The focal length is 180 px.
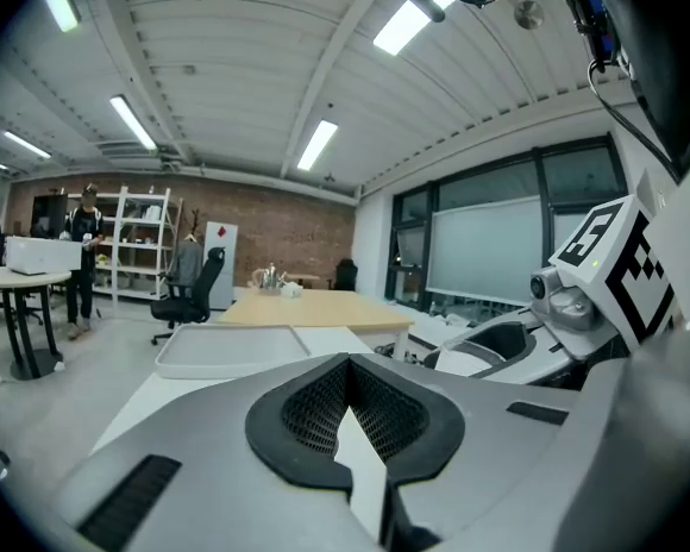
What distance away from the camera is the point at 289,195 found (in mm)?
3536

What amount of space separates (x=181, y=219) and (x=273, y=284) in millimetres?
3138

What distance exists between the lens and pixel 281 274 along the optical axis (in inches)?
143.26

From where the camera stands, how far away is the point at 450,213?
2.366 metres

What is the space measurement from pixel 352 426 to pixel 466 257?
100.01 inches

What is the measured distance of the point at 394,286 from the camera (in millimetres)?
3560

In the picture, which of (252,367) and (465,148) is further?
(465,148)

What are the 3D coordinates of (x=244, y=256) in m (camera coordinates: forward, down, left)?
(3.280, -0.373, 1.985)

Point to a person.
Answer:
(85, 250)

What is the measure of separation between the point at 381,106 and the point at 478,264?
7.356ft

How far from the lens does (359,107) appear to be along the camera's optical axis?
156.8 cm

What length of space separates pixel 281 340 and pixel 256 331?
0.098m

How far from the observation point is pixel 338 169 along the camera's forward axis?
3.140 meters

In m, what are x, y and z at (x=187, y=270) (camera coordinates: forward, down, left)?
(2.385, -0.056, 2.557)

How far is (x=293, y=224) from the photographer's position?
364.5cm

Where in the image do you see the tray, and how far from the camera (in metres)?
[227,347], 0.436 metres

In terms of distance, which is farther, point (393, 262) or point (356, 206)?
point (356, 206)

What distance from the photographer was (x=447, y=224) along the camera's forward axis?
241.0cm

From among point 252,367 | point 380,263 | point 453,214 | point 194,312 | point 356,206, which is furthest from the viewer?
point 356,206
